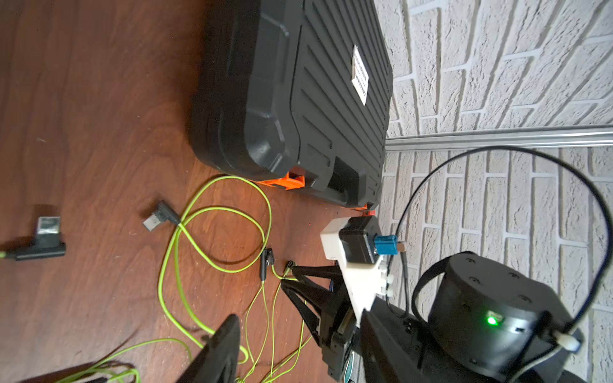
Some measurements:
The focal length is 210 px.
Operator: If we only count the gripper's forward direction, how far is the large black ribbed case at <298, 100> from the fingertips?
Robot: 122 millimetres
